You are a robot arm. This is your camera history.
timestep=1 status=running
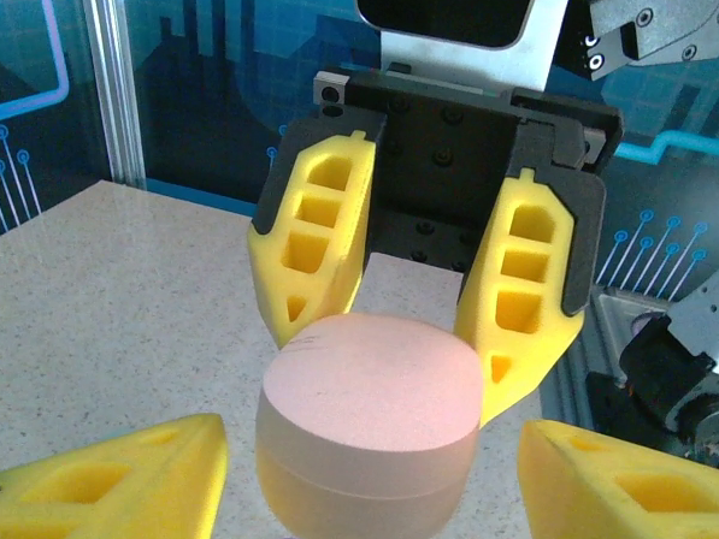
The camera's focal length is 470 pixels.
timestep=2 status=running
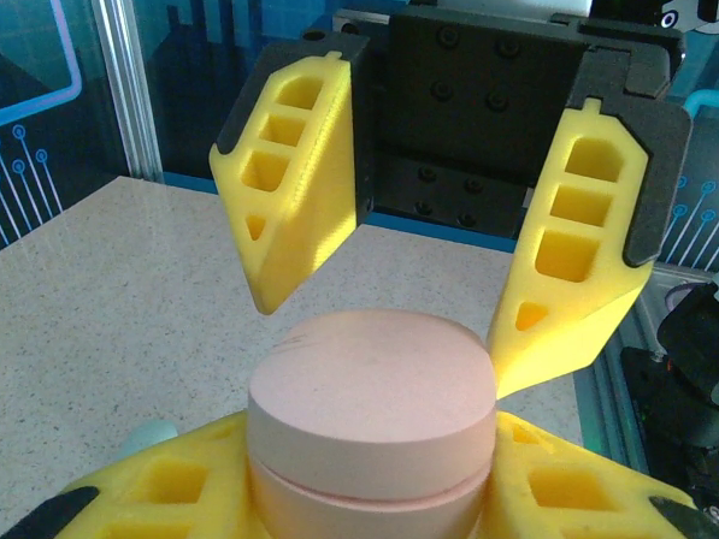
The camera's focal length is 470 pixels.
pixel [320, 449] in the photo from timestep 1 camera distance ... 7 cm
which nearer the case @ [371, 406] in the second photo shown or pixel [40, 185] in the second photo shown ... the case @ [371, 406] in the second photo shown
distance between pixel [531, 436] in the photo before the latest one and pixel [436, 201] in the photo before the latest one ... 9 cm
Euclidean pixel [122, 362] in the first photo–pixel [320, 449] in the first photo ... 47 cm
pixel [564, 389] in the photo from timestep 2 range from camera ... 47 cm
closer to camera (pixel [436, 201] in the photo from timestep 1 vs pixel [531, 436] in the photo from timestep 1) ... pixel [531, 436] in the photo from timestep 1
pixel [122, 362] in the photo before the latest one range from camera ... 47 cm
